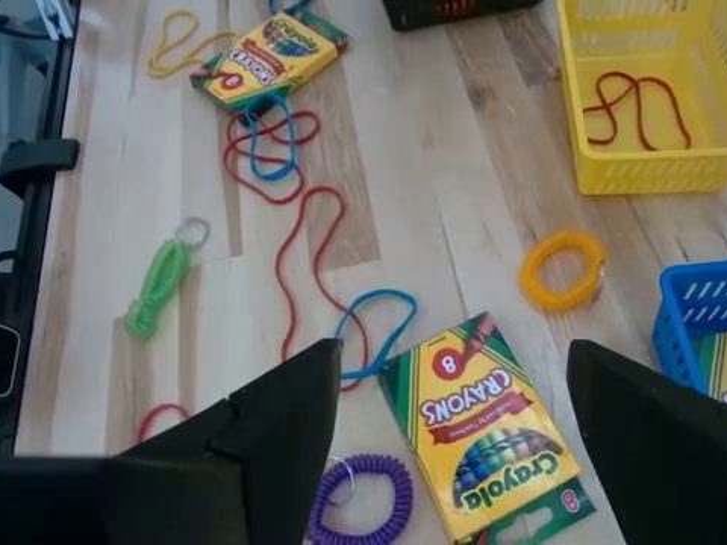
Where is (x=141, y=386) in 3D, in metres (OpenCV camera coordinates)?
(-0.133, 0.069, 0.307)

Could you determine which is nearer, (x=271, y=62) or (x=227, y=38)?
(x=271, y=62)

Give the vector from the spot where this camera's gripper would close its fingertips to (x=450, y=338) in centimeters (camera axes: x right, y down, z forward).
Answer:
(2.9, 1.8, 16.7)

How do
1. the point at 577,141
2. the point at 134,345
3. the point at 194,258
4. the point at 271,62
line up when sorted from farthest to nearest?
the point at 271,62, the point at 194,258, the point at 134,345, the point at 577,141

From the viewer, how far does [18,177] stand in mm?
401

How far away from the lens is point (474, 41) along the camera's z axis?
389 mm

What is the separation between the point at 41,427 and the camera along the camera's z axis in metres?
0.307

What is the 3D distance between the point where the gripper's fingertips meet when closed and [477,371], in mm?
165

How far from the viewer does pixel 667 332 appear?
0.231 m

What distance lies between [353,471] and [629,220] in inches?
8.88

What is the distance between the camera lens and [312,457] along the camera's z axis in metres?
0.087

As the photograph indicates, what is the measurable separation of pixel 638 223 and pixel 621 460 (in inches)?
10.27

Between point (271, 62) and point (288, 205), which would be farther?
point (271, 62)

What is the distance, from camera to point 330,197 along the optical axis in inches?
13.61

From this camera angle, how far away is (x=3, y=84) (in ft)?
5.715

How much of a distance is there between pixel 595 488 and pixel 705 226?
6.89 inches

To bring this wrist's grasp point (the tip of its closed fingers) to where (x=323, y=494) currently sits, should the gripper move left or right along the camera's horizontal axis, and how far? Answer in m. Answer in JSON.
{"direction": "left", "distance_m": 0.041}

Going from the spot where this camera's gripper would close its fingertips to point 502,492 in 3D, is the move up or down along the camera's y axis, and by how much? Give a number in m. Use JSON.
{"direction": "down", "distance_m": 0.089}

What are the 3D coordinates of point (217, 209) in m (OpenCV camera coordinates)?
(-0.102, -0.044, 0.358)

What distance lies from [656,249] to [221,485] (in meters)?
0.305

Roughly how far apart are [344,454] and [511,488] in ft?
0.293

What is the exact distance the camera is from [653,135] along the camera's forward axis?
0.320 metres

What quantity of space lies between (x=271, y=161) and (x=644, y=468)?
0.333 metres

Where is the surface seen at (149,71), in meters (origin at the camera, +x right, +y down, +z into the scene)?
(-0.181, -0.171, 0.435)

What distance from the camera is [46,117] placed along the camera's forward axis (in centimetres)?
43.1

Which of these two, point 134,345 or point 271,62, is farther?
point 271,62

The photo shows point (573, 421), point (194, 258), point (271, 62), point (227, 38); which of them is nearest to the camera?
point (573, 421)
